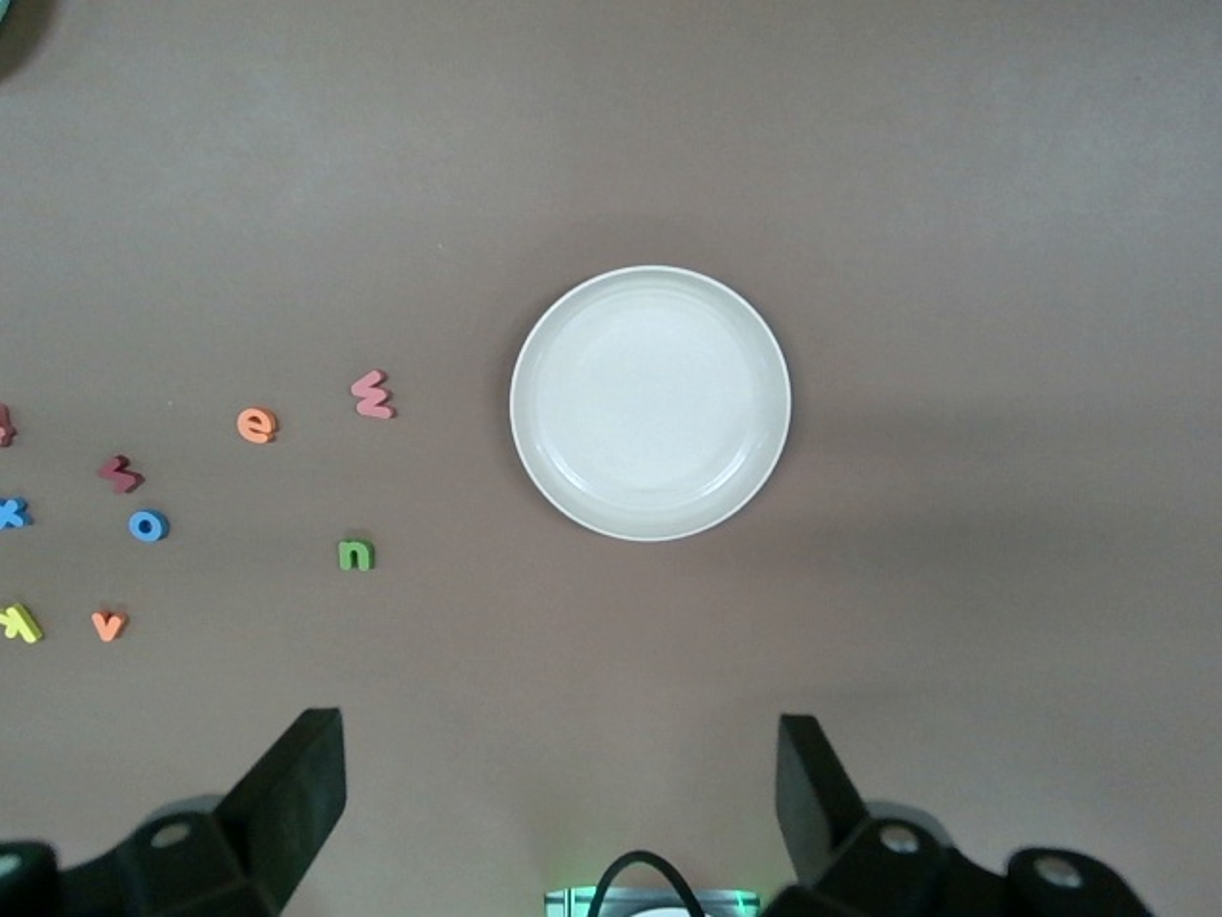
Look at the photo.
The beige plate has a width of 201 millimeters.
